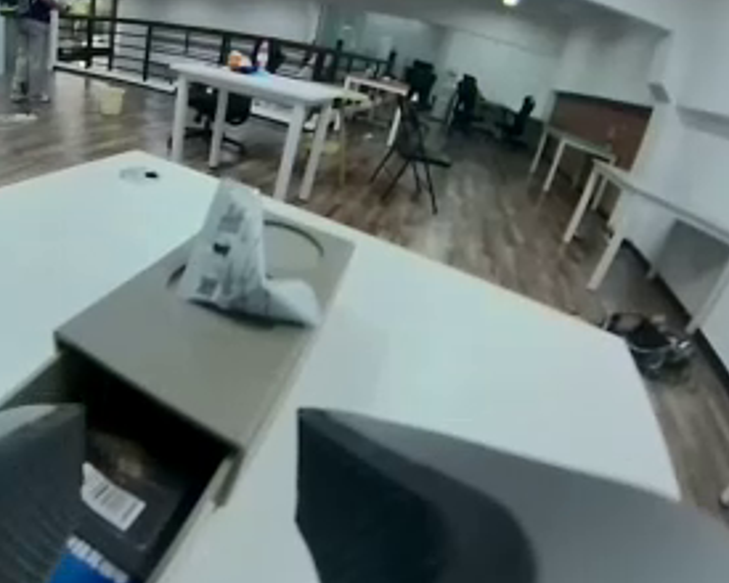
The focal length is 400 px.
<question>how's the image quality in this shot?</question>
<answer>a bit blurry and low-res</answer>
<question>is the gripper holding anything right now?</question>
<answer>no, there's nothing clearly held between its dark fingers.</answer>
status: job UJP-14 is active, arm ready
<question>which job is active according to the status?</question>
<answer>job UJP-14</answer>
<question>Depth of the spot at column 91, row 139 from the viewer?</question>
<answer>It's 95.7 in away.</answer>
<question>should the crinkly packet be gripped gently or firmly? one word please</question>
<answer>gently</answer>
